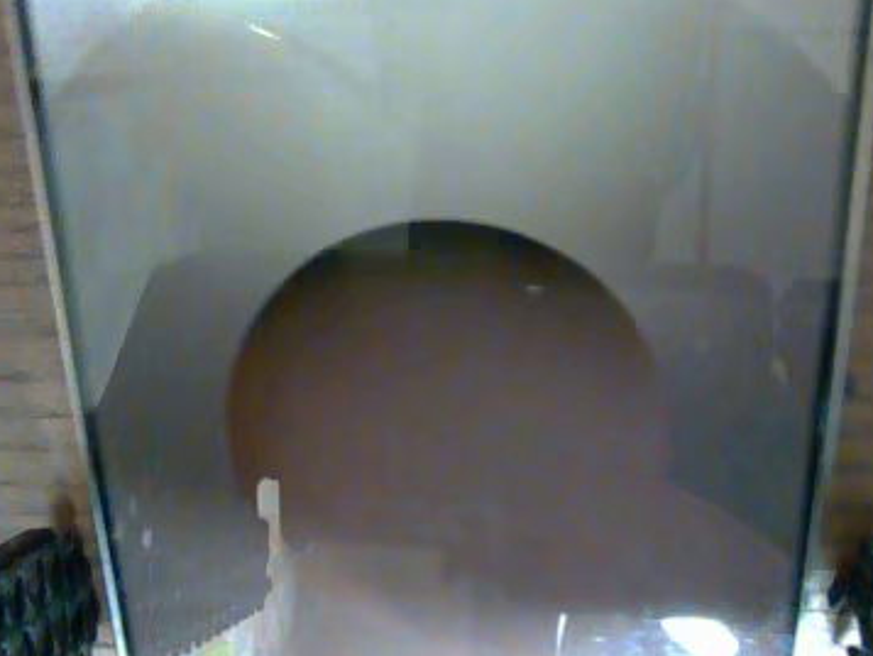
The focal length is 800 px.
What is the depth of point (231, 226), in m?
0.076
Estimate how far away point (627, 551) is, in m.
0.088
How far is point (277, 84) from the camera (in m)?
0.072
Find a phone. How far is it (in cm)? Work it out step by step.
Location: (448, 126)
Opposite edges: (59, 321), (849, 306)
Size in the image = √((849 - 59)² + (321 - 306)²) = 790 px
Real size ≈ 7.9 cm
Depth = focal length · real size / size in the image = 800 · 7.9 / 790 = 8.0 cm
